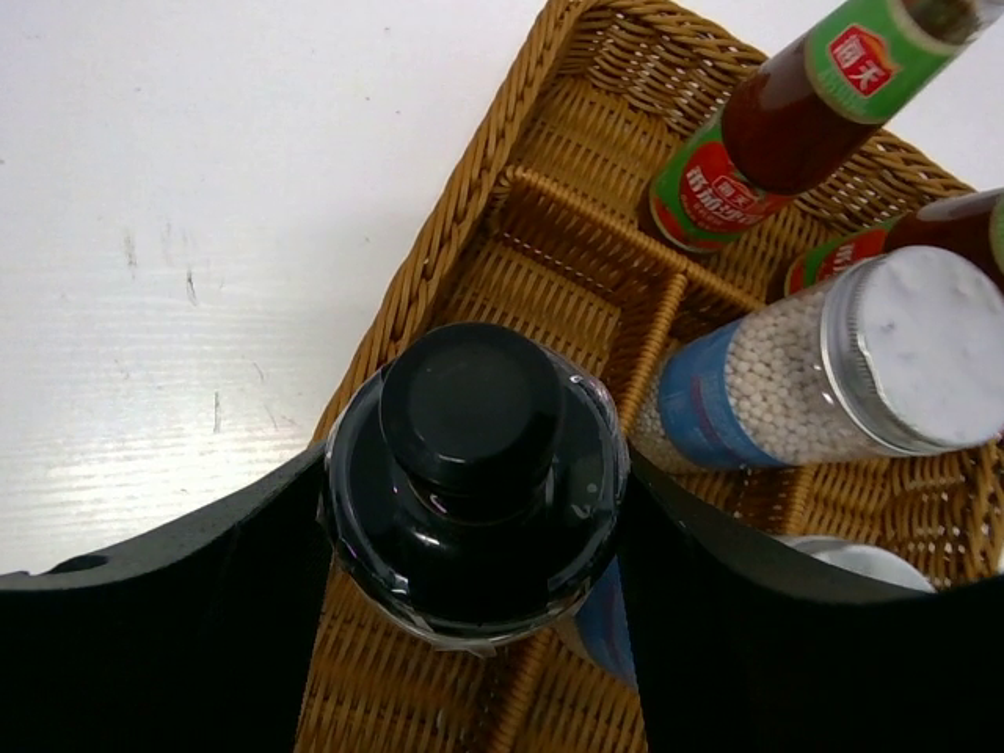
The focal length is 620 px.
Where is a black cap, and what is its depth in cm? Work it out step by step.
Pixel: (472, 400)
Opposite edges: (380, 410), (562, 410)
Size in the image = 562 − 380 = 182 px
Real size ≈ 2.5 cm
Depth = focal length × real size / size in the image = 620 × 2.5 / 182 = 8.5 cm
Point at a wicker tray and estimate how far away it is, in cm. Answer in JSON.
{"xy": [531, 247], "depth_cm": 28.5}
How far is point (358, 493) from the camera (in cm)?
10.4
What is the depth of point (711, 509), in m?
0.103
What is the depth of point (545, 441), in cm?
8.3
